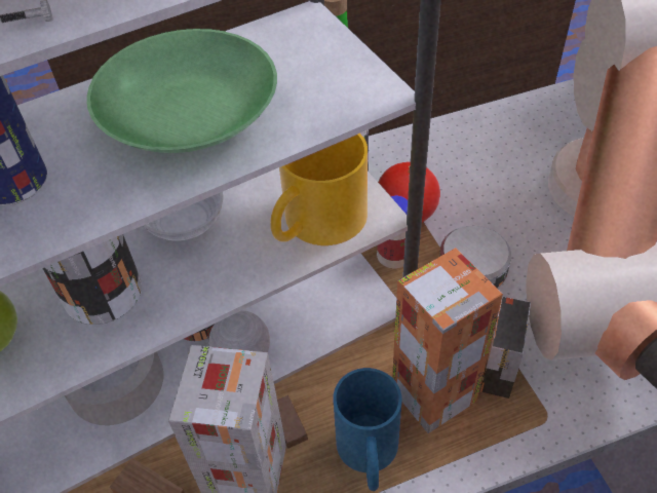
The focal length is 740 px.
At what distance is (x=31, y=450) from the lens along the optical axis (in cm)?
77.4

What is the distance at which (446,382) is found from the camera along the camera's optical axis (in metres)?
0.71

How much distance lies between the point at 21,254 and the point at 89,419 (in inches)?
12.22

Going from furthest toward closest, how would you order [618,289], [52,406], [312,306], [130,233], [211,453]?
[312,306]
[52,406]
[130,233]
[618,289]
[211,453]

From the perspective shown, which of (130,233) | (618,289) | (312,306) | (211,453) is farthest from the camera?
(312,306)

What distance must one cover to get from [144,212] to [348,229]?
23.1 cm

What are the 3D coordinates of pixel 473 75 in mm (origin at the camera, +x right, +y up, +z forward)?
(261, 307, 1322)

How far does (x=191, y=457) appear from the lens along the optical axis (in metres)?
0.64

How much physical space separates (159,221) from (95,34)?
1.109 ft

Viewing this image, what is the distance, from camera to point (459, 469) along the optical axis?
2.465 ft

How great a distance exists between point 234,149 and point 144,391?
1.050 ft

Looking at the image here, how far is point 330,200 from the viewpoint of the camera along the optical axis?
68.1cm

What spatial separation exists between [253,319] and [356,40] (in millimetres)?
312

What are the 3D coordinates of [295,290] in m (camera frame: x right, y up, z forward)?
(-0.040, -0.053, 0.893)

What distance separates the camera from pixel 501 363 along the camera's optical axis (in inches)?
29.50

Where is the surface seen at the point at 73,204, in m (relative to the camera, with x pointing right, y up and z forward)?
(-0.194, 0.032, 0.561)

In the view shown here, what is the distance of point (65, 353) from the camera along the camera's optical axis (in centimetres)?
66.3

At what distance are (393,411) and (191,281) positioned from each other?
0.789 ft

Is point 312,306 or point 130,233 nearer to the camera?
point 130,233

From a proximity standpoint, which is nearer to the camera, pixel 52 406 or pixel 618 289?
pixel 618 289

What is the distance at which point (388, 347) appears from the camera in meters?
0.84

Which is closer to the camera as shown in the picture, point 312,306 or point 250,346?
point 250,346

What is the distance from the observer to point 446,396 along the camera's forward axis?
733mm
